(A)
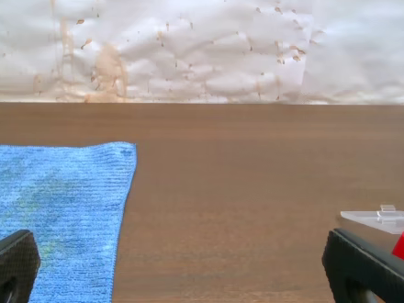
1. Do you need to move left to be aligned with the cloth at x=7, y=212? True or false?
True.
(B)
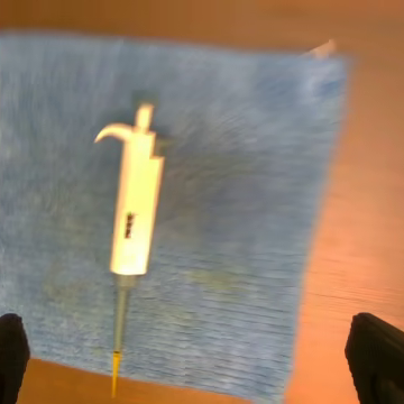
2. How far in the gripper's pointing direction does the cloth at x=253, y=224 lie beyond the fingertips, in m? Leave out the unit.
0.205
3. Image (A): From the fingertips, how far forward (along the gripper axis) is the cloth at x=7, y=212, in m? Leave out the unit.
0.182
